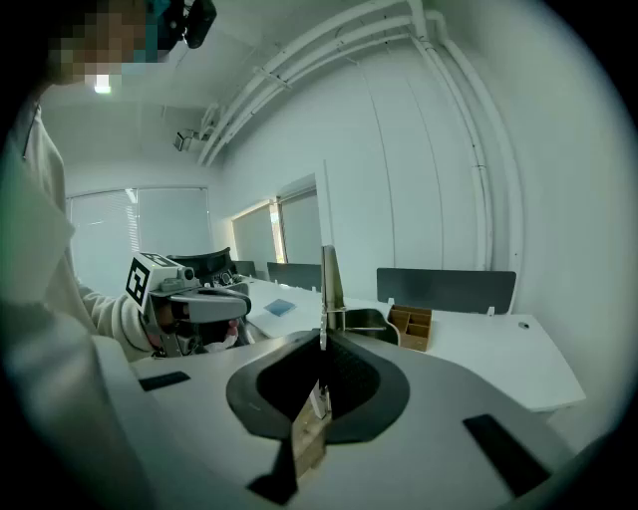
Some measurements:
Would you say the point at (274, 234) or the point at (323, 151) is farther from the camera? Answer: the point at (274, 234)
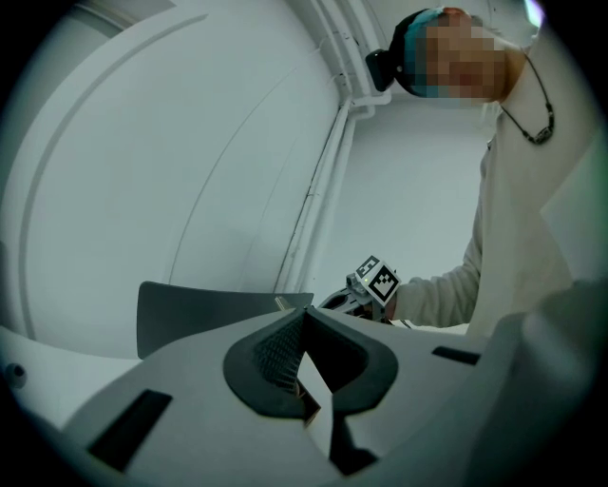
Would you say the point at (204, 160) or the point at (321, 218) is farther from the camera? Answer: the point at (321, 218)
